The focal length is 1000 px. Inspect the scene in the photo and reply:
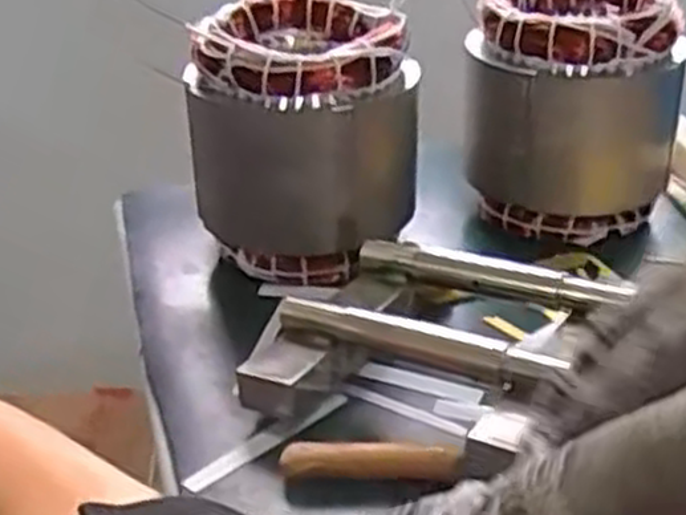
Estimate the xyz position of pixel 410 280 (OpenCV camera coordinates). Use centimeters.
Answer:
(4.3, 1.5, 62.8)

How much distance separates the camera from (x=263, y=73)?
0.616 metres

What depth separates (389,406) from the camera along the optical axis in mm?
574

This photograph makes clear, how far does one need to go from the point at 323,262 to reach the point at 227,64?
145 millimetres

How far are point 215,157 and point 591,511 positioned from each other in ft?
1.738

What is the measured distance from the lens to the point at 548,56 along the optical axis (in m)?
0.670

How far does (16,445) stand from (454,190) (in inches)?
28.74

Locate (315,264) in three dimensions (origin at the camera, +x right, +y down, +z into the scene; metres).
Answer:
(-0.019, 0.005, 0.676)

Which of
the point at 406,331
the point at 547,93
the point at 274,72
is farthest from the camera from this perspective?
the point at 547,93

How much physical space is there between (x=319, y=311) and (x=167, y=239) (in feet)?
0.958

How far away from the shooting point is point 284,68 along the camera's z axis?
0.612 m

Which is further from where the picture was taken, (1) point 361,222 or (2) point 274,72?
(1) point 361,222

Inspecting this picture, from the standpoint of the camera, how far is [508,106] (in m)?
0.705

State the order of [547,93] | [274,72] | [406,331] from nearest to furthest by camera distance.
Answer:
[406,331] → [274,72] → [547,93]

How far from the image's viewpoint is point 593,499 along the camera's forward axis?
0.158 metres

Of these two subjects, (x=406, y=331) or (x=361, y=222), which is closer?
(x=406, y=331)

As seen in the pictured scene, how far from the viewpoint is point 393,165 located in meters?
0.679

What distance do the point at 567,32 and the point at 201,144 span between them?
0.821 feet

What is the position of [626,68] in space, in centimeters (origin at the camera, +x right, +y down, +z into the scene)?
(18.9, -12.5, 66.6)

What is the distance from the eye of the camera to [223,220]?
0.677 m

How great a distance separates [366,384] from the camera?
581 millimetres

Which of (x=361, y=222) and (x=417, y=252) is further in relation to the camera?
(x=361, y=222)

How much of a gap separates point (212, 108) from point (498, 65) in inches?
7.88
